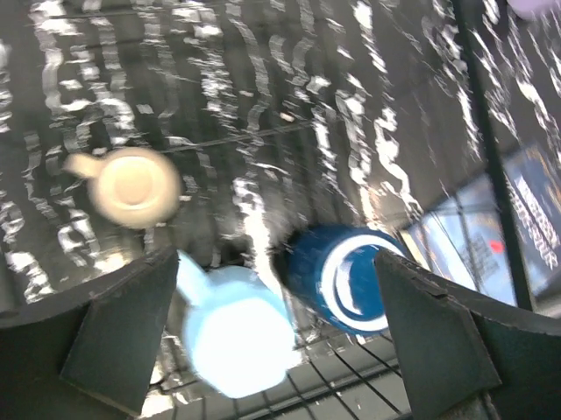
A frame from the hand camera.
Prompt: Which way should I jog the tool to line it up with the beige handled mug at pixel column 133, row 183, left or right?
Response: left

Prompt: gripper has to go right for the light blue mug at pixel column 238, row 332? Yes or no?
Response: no

Prompt: How much approach distance remains between the fingertips and the beige handled mug at pixel column 133, row 183? In cm, please.
Response: 9.8 centimeters

